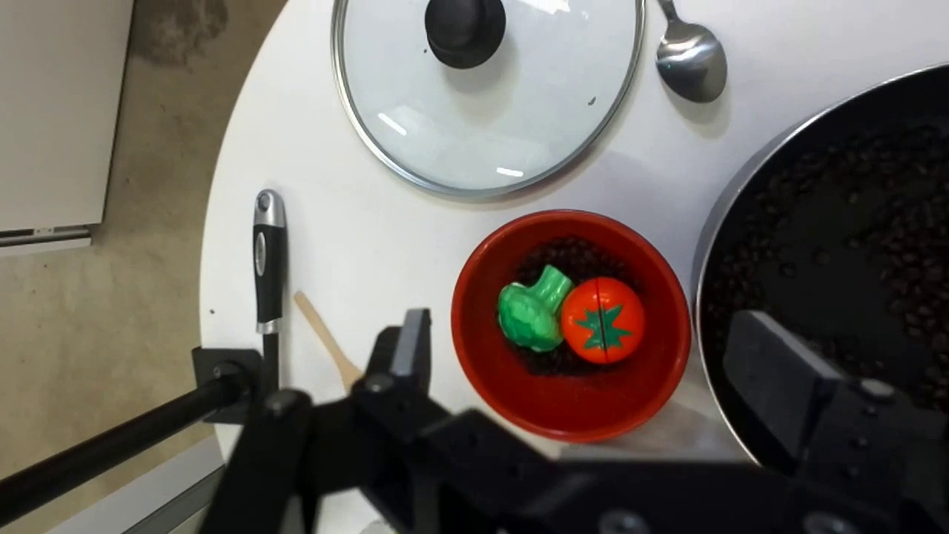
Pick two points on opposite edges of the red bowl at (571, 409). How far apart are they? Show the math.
True size ≈ 16.1 cm
Edge pixels: (465, 264), (675, 386)
Apparent size = √((675 − 465)² + (386 − 264)²) = 243 px
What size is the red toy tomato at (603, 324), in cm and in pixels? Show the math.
True size ≈ 5.8 cm
Edge pixels: (603, 277), (603, 363)
Apparent size = 363 − 277 = 86 px
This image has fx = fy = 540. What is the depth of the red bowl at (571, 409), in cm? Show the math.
Distance = focal length × true size ÷ apparent size = 540 × 16.1 ÷ 243 = 35.8 cm
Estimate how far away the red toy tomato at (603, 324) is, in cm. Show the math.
Distance = focal length × true size ÷ apparent size = 540 × 5.8 ÷ 86 = 36.4 cm
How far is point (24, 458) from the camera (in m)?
1.96
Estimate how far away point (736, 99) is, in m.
0.37
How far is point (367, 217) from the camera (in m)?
0.47
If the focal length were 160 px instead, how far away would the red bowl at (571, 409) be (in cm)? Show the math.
Distance = focal length × true size ÷ apparent size = 160 × 16.1 ÷ 243 = 10.6 cm
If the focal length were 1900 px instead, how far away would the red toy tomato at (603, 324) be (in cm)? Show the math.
Distance = focal length × true size ÷ apparent size = 1900 × 5.8 ÷ 86 = 128.1 cm
